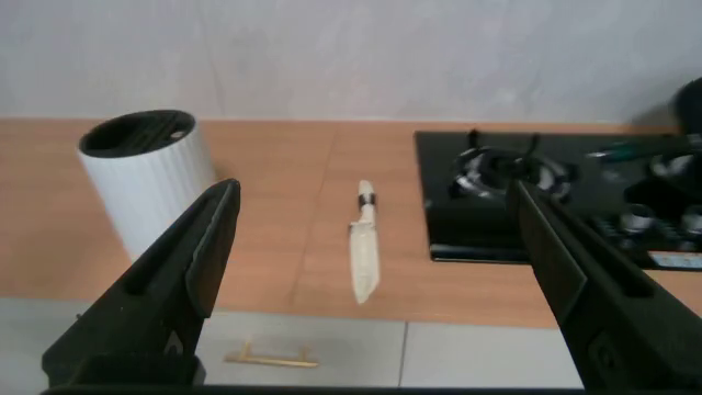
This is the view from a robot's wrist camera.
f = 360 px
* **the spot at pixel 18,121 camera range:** 89 cm
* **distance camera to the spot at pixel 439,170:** 62 cm
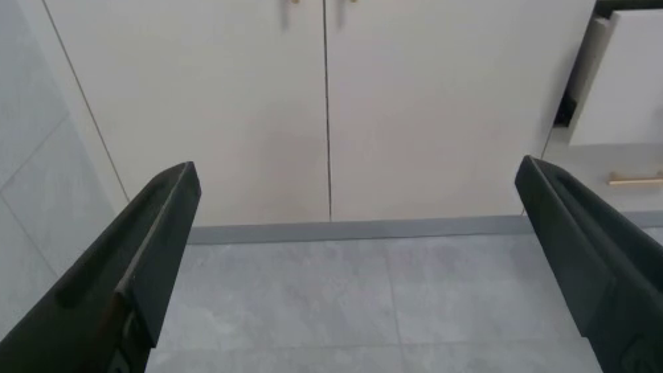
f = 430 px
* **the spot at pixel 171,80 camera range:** 65 cm
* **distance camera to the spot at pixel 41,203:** 60 cm
